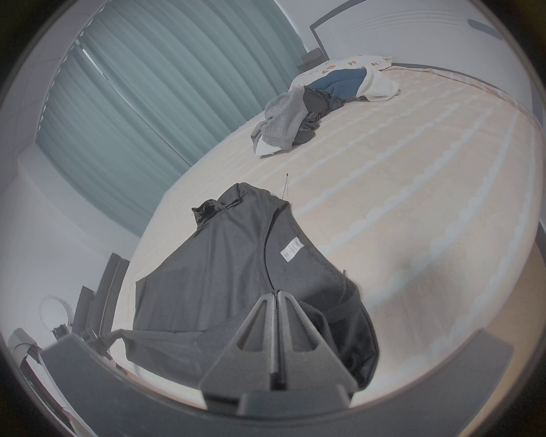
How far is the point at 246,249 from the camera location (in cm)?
23.7

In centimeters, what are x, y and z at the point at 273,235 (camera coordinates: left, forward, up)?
(-0.2, 23.0, -2.7)

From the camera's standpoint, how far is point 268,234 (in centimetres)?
23.6

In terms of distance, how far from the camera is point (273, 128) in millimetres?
328

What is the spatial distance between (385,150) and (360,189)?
9.9 cm

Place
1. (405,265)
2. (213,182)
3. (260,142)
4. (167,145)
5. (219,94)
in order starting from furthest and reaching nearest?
1. (167,145)
2. (219,94)
3. (213,182)
4. (260,142)
5. (405,265)

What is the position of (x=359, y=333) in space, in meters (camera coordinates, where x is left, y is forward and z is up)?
(-0.077, 0.100, -0.101)

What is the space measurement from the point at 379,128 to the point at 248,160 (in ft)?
1.262

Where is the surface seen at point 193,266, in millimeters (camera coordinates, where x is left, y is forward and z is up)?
(172, 292, -104)

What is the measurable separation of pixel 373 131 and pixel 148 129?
1.918 metres

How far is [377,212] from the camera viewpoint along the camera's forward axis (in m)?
0.160

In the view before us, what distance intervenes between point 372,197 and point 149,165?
2096mm

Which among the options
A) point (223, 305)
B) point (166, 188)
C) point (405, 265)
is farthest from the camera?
point (166, 188)

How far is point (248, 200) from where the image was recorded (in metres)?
0.311

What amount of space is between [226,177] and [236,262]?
1.204ft

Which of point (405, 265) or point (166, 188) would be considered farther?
point (166, 188)

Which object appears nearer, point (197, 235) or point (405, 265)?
point (405, 265)

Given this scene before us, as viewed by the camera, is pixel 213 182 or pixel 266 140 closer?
pixel 266 140

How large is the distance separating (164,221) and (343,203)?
2.883 feet

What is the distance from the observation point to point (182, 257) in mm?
340

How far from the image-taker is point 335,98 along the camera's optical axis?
0.369m

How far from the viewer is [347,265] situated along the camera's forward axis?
0.485 feet

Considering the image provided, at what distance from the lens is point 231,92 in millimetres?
1109
